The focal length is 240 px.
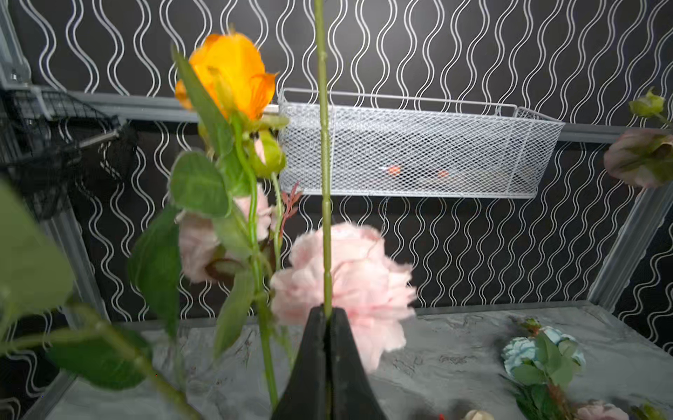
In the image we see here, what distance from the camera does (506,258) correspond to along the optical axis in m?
0.57

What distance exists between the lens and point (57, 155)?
0.910 ft

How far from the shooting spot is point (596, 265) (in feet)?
1.99

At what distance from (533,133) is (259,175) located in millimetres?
362

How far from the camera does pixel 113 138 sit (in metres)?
0.30

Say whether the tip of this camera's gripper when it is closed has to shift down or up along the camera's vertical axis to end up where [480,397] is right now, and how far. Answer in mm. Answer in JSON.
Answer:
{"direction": "down", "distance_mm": 258}

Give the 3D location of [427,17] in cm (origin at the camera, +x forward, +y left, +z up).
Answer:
(38.7, -15.9, 27.6)

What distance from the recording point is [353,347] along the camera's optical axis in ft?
0.23

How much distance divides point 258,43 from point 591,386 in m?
0.78

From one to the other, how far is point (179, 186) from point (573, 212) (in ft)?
2.53

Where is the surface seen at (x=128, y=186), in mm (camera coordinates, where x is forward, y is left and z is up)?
(409, 352, 16)

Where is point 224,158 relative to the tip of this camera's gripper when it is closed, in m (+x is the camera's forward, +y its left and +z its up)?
(0.043, 0.061, 0.072)

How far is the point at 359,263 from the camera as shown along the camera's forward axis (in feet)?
0.36

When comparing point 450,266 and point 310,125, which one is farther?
point 450,266

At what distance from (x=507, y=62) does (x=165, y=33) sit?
1.860 feet

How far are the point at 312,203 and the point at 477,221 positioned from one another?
372 millimetres

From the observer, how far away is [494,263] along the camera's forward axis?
0.57m

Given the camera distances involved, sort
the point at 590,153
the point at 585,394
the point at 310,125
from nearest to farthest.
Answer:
the point at 310,125
the point at 585,394
the point at 590,153

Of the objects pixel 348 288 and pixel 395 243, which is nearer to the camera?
pixel 348 288

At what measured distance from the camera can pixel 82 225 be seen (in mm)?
418

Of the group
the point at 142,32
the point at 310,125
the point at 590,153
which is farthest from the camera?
the point at 590,153

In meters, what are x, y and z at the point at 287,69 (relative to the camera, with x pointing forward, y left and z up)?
(0.385, 0.072, 0.195)

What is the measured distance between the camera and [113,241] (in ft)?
1.43

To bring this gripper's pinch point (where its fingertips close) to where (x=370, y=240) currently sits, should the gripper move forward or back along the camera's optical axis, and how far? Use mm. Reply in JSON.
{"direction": "forward", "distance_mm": 29}

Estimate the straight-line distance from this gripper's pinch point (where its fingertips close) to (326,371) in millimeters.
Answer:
27

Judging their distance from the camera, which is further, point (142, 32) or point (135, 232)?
point (135, 232)

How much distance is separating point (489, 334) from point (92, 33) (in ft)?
2.78
